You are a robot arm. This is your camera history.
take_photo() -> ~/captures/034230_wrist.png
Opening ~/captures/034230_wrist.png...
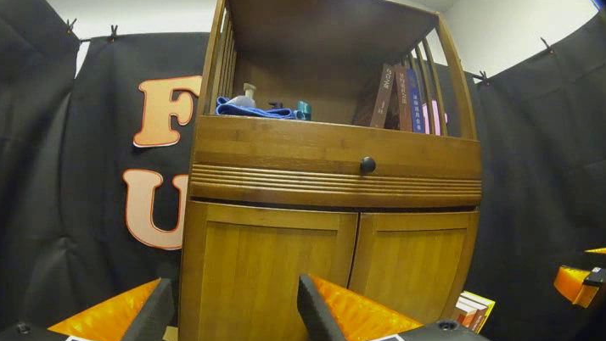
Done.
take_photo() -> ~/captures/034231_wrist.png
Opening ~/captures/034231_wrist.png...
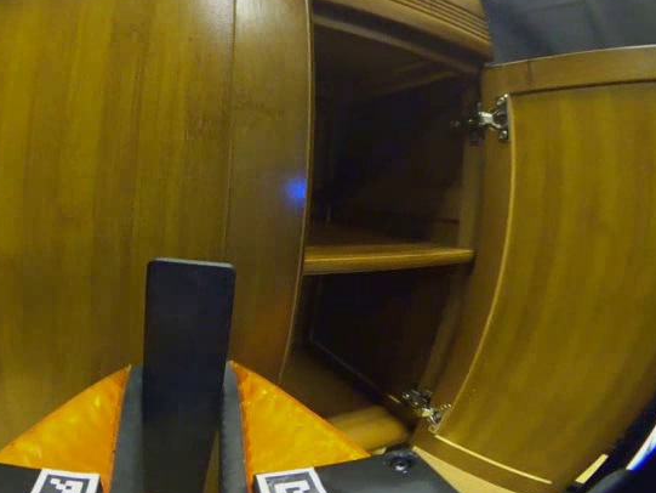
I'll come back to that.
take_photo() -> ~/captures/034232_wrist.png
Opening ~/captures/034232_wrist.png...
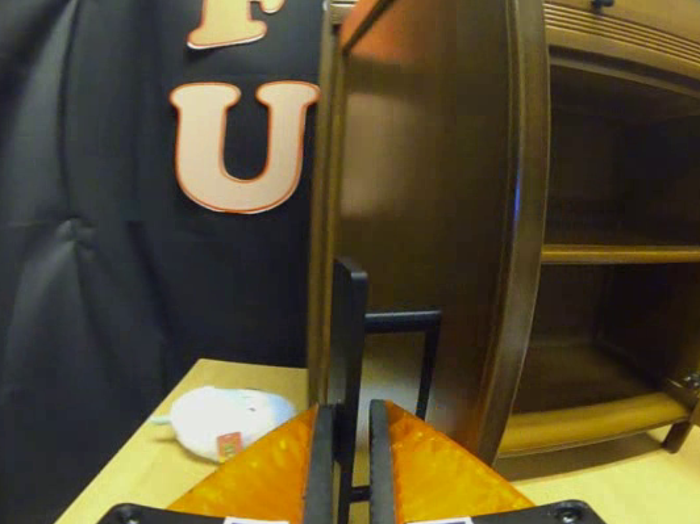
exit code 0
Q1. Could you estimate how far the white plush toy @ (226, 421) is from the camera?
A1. It's 54.9 cm away.

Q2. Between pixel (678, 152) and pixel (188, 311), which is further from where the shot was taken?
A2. My answer is pixel (188, 311).

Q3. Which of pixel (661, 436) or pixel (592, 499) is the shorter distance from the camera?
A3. It looks like pixel (592, 499) is nearer.

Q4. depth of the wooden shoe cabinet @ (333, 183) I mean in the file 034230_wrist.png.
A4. 45.2 cm, roughly.

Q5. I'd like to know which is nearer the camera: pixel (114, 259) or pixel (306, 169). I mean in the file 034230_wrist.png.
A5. Pixel (306, 169) sits closer.

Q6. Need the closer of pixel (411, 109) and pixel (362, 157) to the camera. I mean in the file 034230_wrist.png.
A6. Pixel (362, 157).

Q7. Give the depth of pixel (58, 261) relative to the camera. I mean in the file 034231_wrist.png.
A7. It's about 15.8 cm away.

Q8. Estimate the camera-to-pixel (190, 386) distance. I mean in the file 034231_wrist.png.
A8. That's 13.7 cm.

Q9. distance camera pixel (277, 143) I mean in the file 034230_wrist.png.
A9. Approximately 44.9 cm.

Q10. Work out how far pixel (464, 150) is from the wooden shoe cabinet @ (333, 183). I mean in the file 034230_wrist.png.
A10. 32.1 cm or so.

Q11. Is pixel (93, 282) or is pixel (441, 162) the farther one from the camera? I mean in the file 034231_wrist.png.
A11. It would be pixel (441, 162).

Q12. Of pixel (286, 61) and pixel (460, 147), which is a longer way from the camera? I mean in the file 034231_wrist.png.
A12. The more distant is pixel (460, 147).

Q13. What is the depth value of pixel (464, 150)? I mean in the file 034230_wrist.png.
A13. I'd say 51.7 cm.

